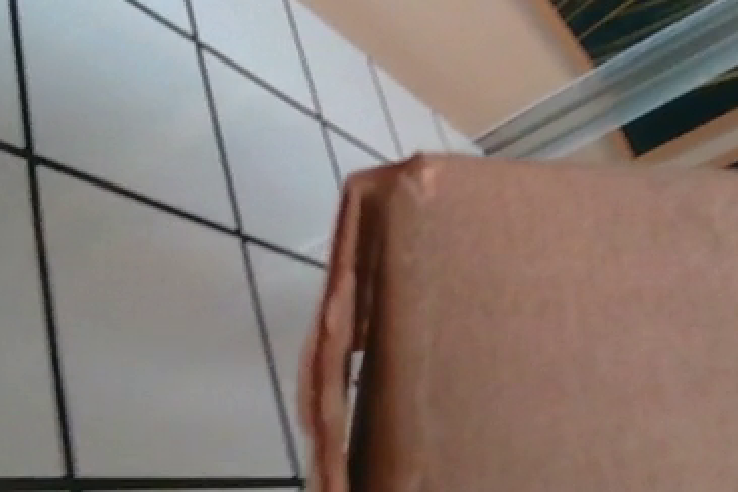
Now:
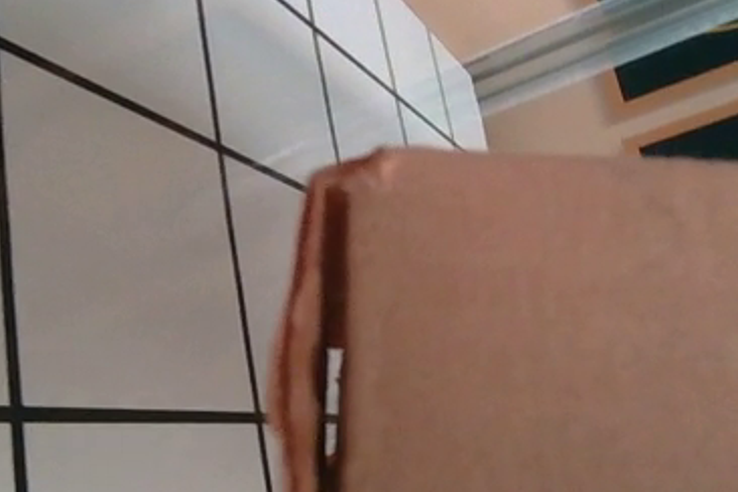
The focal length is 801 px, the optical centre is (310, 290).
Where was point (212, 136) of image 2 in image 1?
[233, 225]
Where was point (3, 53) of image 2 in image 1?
[40, 169]
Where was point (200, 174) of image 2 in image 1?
[225, 262]
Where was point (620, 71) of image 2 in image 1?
[626, 129]
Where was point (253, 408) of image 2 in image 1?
[291, 471]
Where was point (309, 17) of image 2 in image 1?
[316, 111]
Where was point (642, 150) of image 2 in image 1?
hidden
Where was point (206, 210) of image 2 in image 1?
[234, 293]
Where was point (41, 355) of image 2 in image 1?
[90, 431]
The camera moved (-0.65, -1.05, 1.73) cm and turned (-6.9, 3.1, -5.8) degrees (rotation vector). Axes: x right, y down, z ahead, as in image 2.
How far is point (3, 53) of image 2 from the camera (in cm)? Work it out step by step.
Match in image 1: (40, 169)
Lens distortion: small
With the camera's turn undone = (40, 169) rotated by (6.9, -3.1, 5.8) degrees = (2, 34)
Parallax in y = 34 − 53 = -19 px
Pixels from centre = 34 − 290 = -256 px
Depth = (focal length × move down − pixels from centre × move ahead) / parallax = (801 × (-1.05) − (-256) × 1.73) / (-19) = (-841.05 − (-442.88)) / (-19) = -398.17 / (-19) = 21.0 cm
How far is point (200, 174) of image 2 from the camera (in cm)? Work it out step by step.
Match in image 1: (225, 262)
Lens distortion: small
With the camera's turn undone = (225, 262) rotated by (6.9, -3.1, 5.8) degrees = (188, 153)
Parallax in y = 153 − 174 = -21 px
Pixels from centre = 153 − 290 = -137 px
Depth = (focal length × move down − pixels from centre × move ahead) / parallax = (801 × (-1.05) − (-137) × 1.73) / (-21) = (-841.05 − (-237.01)) / (-21) = -604.04 / (-21) = 28.8 cm
